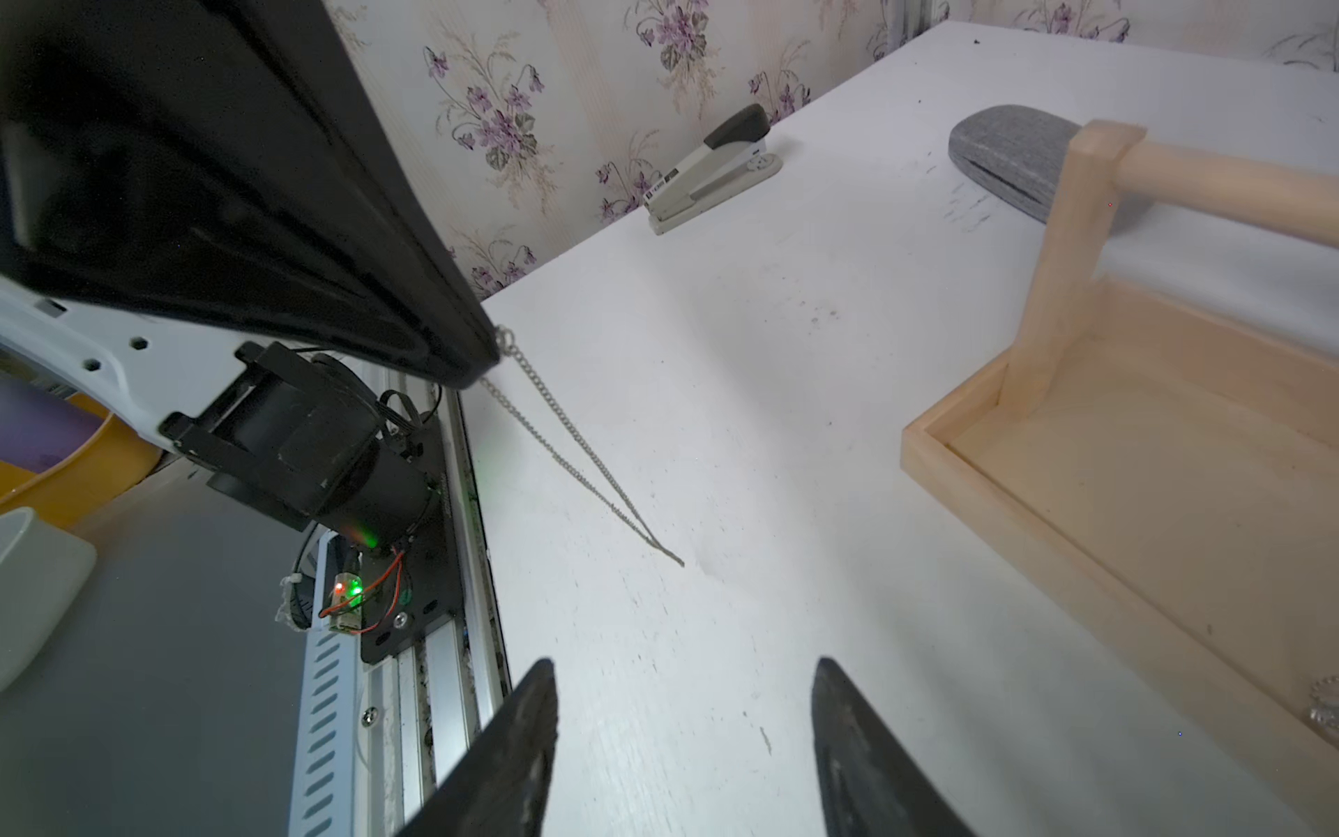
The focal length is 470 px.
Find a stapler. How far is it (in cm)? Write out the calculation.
Location: (727, 164)
Endpoints: (644, 202), (763, 139)
Span in the image = sqrt((763 - 644)^2 + (202 - 139)^2) = 135 px
Real span ≈ 13.7 cm
Depth = focal length * real span / span in the image = 470 * 13.7 / 135 = 47.7 cm
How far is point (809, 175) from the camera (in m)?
0.482
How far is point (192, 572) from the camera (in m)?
0.422
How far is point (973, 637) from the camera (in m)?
0.219
